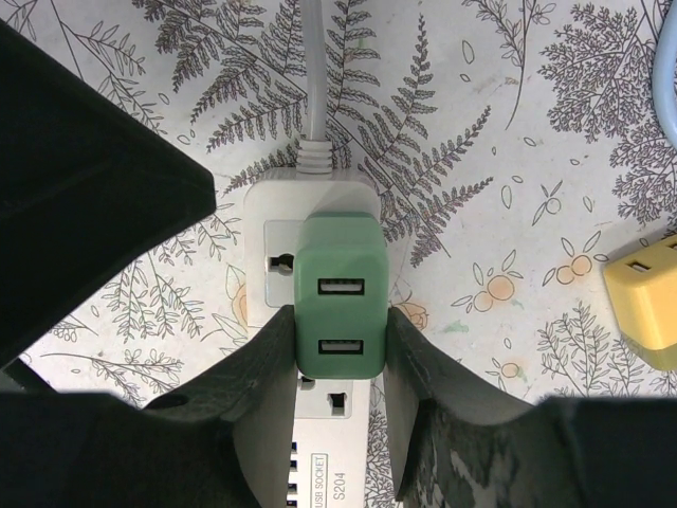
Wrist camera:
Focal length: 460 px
Question: Guess how far the point at (598,266) is from the lens. Use cm.
Answer: 20.1

Question: Of the two, the point at (496,200) and the point at (178,225), which is closest to the camera?
Answer: point at (178,225)

Question: Along the viewing direction, how far away is the point at (277,24), in cm?
Answer: 17.2

Question: From the camera's point of view, which is nearer: the point at (410,376) or the point at (366,170)?
Answer: point at (410,376)

